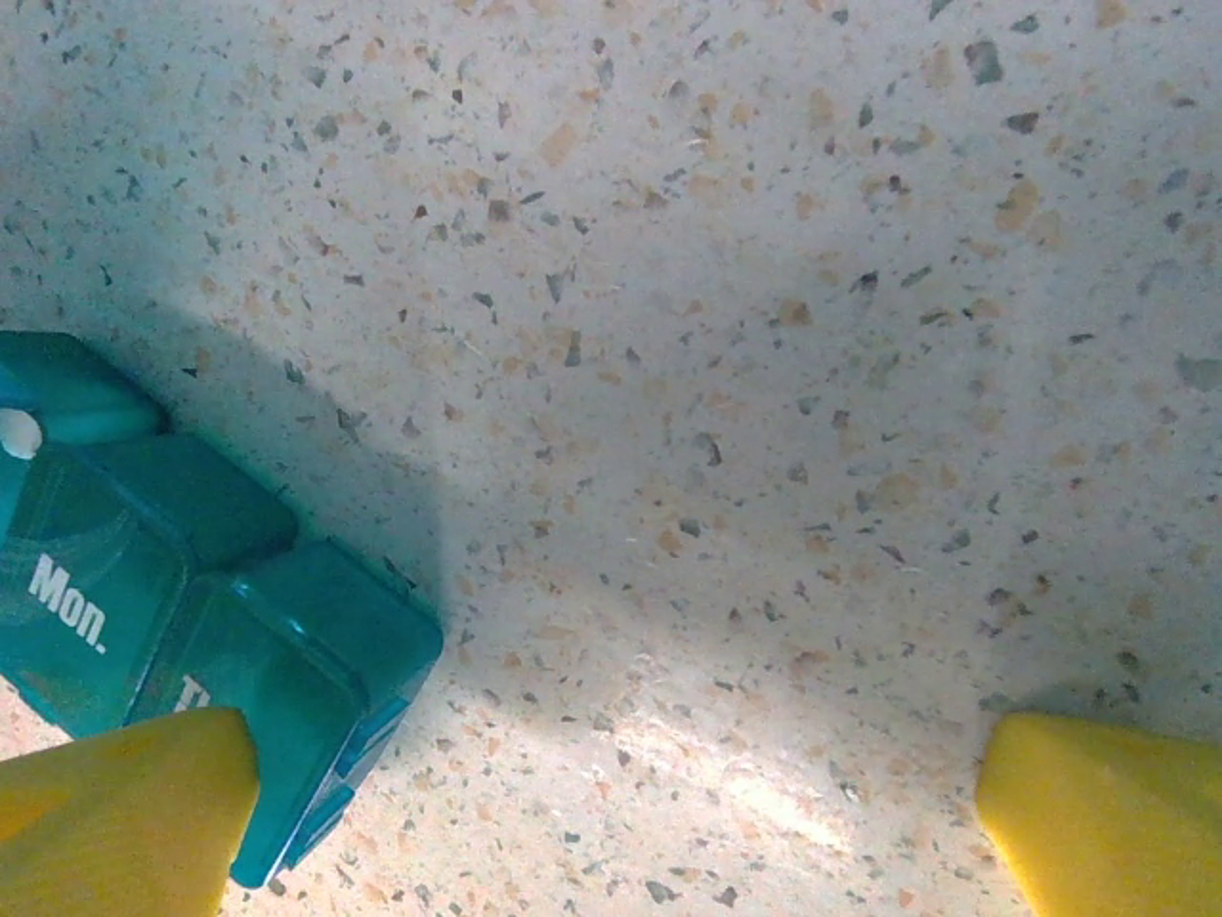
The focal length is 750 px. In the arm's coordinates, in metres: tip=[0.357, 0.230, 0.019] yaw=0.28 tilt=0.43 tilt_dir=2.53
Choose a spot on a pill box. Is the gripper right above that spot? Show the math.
Pill box: at (174, 575)
Where the gripper would land: (646, 707)
Error right in the image ≈ -0.057 m
Error up in the image ≈ 0.020 m
Image right, in the arm's axes = (cos(yaw), sin(yaw)) = (cos(0.28), sin(0.28)) = (0.961, 0.276)
Image up, in the arm's axes = (-sin(yaw), cos(yaw)) = (-0.276, 0.961)
Move = error right * image right + error up * image up = -0.057 * (0.961, 0.276) + 0.020 * (-0.276, 0.961) = (-0.060, 0.003) m
New position = tip + move = (0.357, 0.230) + (-0.060, 0.003) = (0.297, 0.233) m
Distance to move = sqrt((-0.060)^2 + 0.003^2) = 0.060 m
Lined up (within 0.02 m)? 0.060 >= 0.02, so no
